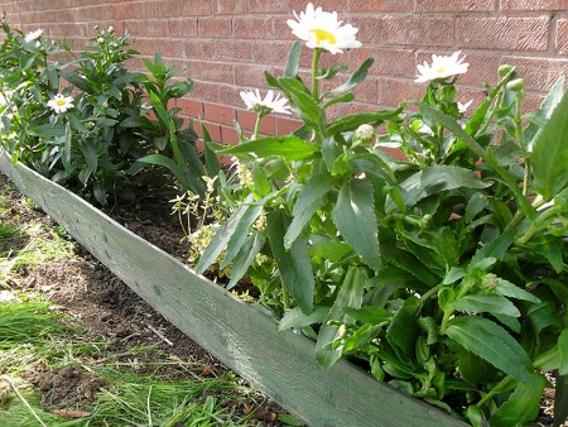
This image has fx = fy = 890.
Which is larger in absolute terms, the white daisy flower at (442, 67) or the brick at (504, 33)? Answer: the brick
Compare the depth of the plant stem at (314, 75) and the brick at (504, 33); which is closer to the camera? Answer: the plant stem
Which is farther away in this picture, the white daisy flower at (442, 67) or the leafy green plant at (168, 128)? Answer: the leafy green plant
